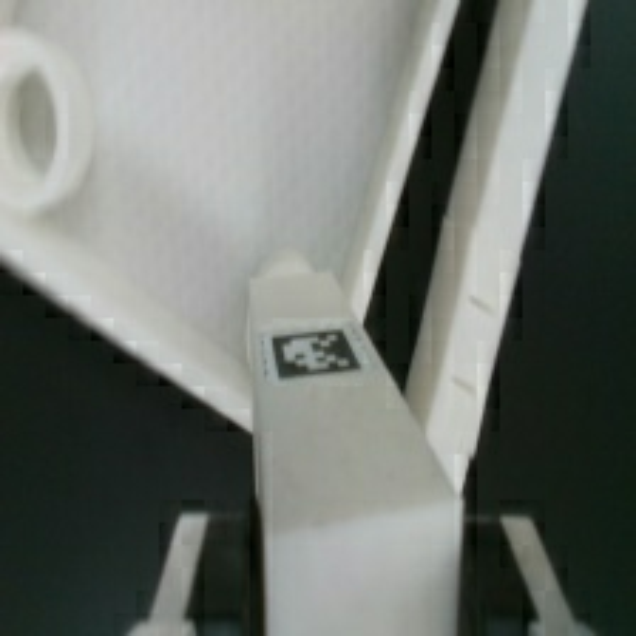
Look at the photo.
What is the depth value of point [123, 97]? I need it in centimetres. Its depth is about 17.8 cm.
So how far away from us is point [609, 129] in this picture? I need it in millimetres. Estimated at 209 mm.
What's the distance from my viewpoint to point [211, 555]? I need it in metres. I'd estimate 0.081 m.
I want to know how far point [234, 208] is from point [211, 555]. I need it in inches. Straight line: 4.7 in.
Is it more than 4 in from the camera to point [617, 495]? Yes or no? Yes
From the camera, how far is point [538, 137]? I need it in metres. I'd estimate 0.175 m.
